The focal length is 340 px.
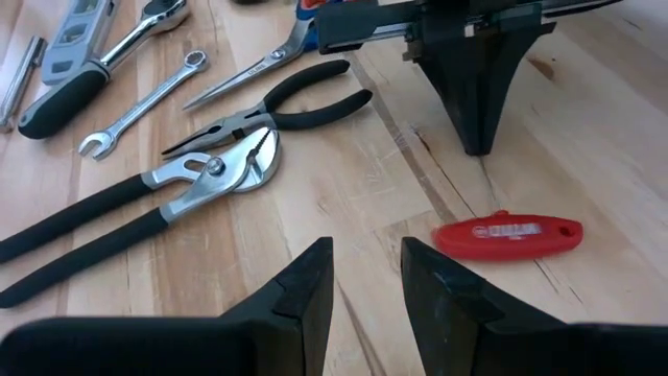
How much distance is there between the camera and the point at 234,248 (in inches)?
7.95

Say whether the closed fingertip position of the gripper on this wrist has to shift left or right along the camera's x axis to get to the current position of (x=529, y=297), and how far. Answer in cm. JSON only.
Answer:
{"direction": "right", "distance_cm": 9.0}

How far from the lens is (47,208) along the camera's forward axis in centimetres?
23.0

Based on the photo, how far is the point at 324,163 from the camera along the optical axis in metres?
0.230

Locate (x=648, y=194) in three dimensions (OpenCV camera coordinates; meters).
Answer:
(0.186, 0.003, 0.197)

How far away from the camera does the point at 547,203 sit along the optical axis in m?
0.200

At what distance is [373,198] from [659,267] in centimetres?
15.4

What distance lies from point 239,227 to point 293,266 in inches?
5.46

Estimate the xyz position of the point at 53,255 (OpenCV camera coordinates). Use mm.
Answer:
(-177, 41, 210)

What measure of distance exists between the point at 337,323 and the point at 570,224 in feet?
0.438

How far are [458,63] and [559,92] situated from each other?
4.22 inches

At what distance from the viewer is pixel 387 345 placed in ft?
0.547

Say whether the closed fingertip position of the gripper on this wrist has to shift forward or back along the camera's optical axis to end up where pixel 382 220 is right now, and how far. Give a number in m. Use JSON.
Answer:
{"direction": "forward", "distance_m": 0.094}

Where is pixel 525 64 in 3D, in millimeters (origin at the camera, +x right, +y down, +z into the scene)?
(151, -100, 264)

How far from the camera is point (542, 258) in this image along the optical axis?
182 millimetres

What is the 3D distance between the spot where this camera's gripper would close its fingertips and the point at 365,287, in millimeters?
81

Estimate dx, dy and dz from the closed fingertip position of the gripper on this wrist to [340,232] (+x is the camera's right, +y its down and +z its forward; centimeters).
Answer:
(-0.7, 0.7, 9.3)

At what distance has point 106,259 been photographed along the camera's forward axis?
0.205 m

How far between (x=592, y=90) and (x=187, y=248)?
302 millimetres

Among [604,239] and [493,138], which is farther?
[493,138]

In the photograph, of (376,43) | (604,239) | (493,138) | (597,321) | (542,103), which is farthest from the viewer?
(376,43)

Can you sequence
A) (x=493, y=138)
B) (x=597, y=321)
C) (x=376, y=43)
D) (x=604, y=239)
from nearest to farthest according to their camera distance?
1. (x=597, y=321)
2. (x=604, y=239)
3. (x=493, y=138)
4. (x=376, y=43)

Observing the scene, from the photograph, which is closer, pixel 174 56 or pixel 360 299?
pixel 360 299

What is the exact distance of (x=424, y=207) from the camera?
0.205m

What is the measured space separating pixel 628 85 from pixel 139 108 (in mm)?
375

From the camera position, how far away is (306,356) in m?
0.061

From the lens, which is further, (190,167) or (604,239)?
(190,167)
